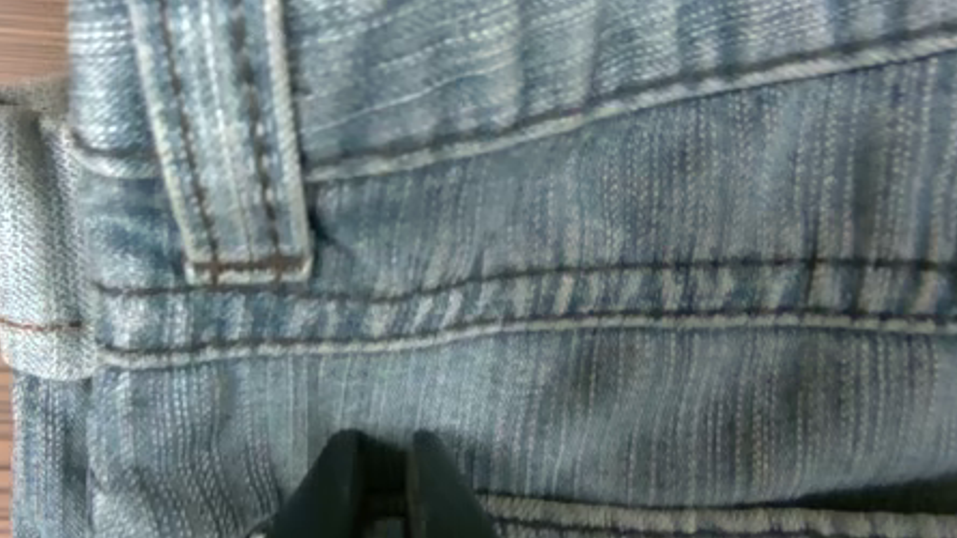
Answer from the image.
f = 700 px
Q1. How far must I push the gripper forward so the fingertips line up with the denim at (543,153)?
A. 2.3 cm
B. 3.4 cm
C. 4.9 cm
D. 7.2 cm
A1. A.

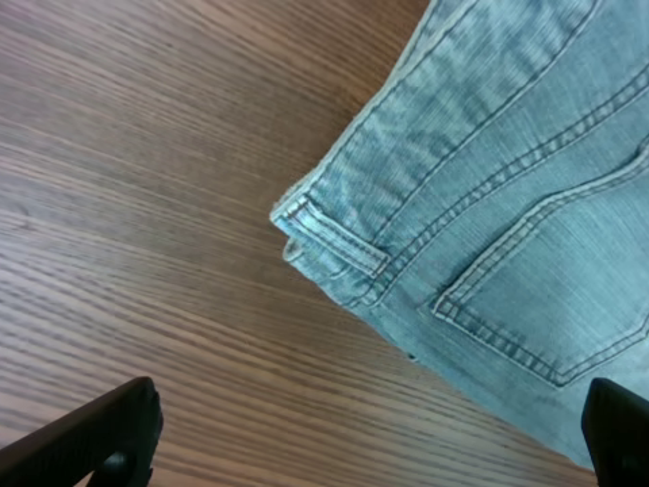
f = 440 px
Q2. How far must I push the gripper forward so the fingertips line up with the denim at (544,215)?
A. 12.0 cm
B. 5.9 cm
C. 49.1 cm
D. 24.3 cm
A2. A.

